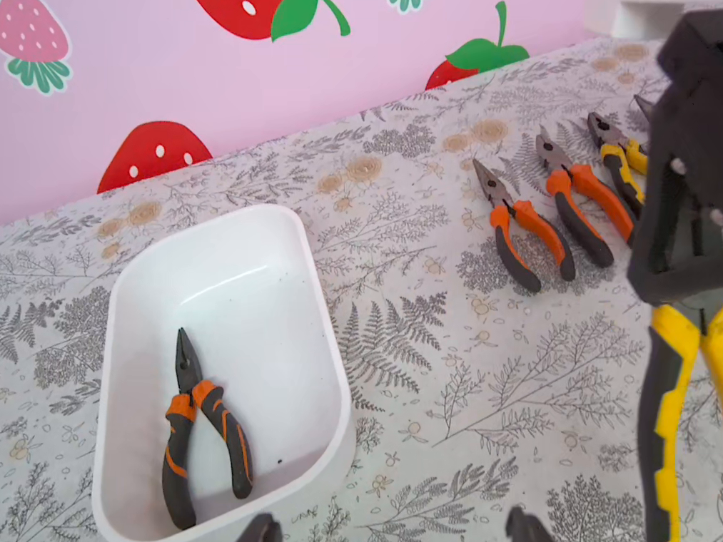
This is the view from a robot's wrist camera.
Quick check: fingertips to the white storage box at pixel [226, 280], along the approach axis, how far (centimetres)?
~32.3 cm
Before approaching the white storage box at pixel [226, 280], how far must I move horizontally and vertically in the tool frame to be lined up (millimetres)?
166 mm left, 128 mm down
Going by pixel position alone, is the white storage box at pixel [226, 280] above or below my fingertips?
above
